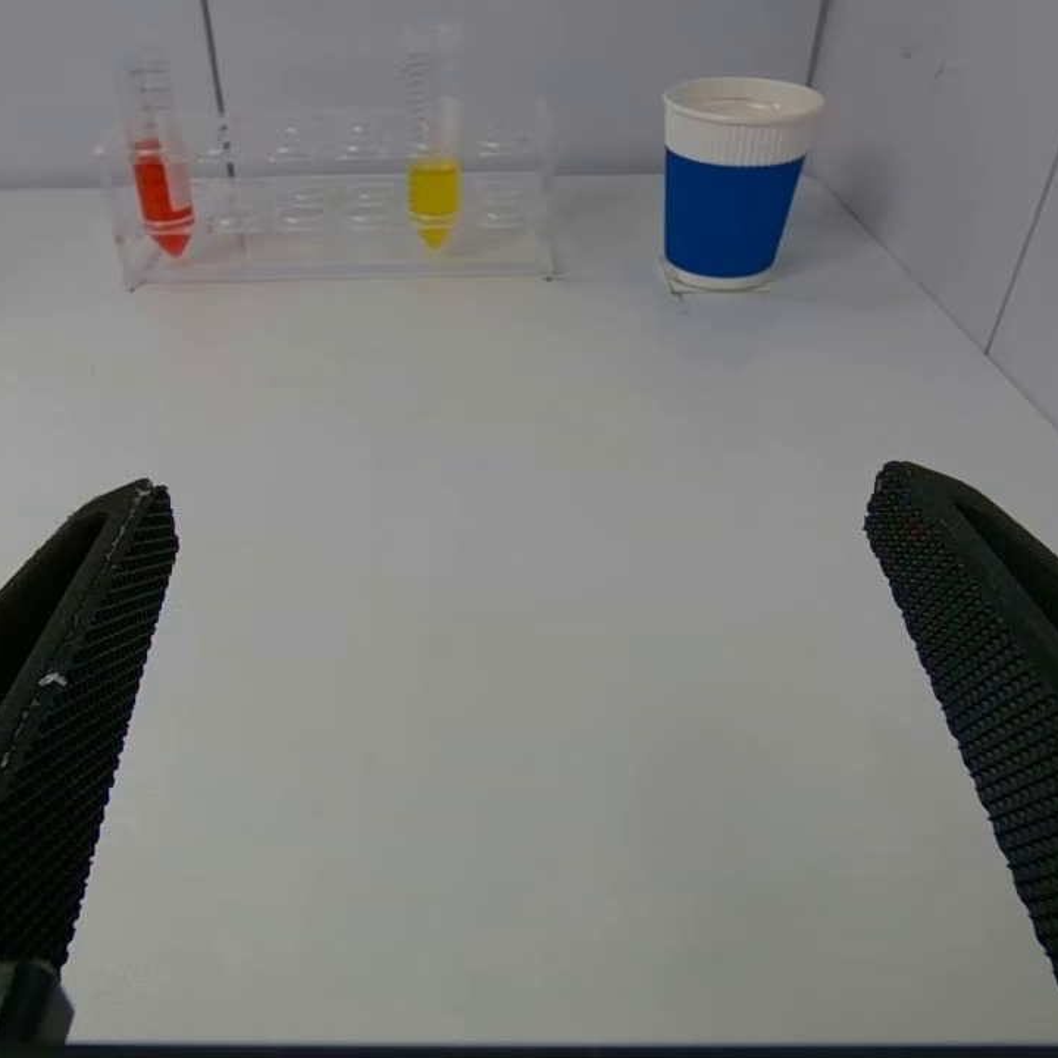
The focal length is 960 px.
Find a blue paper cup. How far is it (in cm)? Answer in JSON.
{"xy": [738, 119], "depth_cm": 44.2}
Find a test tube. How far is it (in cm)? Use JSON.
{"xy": [156, 152], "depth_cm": 49.7}
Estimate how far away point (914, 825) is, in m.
0.246
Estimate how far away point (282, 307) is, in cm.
49.9
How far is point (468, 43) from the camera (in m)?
0.623
